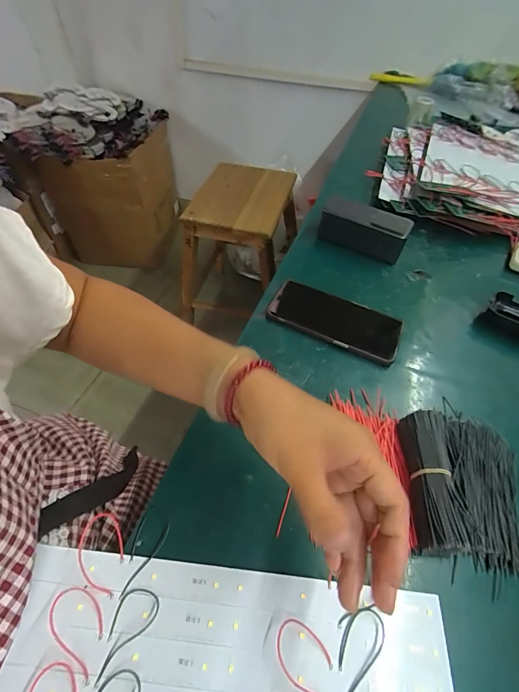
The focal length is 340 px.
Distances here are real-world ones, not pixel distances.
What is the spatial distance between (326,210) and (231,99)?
970mm

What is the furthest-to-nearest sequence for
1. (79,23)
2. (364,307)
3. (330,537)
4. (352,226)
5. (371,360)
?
1. (79,23)
2. (352,226)
3. (364,307)
4. (371,360)
5. (330,537)

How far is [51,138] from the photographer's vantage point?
103.2 centimetres

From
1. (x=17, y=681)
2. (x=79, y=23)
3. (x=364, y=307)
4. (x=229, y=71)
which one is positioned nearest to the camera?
(x=17, y=681)

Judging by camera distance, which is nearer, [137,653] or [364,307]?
[137,653]

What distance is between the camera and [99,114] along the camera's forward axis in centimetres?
116.5

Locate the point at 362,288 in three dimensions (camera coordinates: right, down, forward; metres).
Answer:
(0.148, -0.083, 0.491)

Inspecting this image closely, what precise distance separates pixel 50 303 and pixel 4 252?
0.046 metres

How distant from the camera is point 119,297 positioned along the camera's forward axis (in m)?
0.332

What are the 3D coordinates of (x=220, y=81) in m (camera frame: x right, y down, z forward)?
(-0.137, -0.921, 1.191)

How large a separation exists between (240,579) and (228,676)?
0.181ft

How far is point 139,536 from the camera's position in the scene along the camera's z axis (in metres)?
0.280

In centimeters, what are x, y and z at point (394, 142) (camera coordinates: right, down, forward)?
(27.3, -41.0, 69.0)

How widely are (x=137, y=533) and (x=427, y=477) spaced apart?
0.248m

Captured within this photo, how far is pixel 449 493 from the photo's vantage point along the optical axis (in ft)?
0.945

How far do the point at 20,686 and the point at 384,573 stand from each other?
0.817ft

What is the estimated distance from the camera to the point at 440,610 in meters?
0.260

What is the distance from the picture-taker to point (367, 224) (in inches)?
19.56

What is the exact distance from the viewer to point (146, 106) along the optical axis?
1352 mm

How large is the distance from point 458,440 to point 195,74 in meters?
1.469

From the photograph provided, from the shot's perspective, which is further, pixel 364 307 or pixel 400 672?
pixel 364 307

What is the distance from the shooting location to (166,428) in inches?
44.12

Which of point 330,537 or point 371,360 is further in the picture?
point 371,360
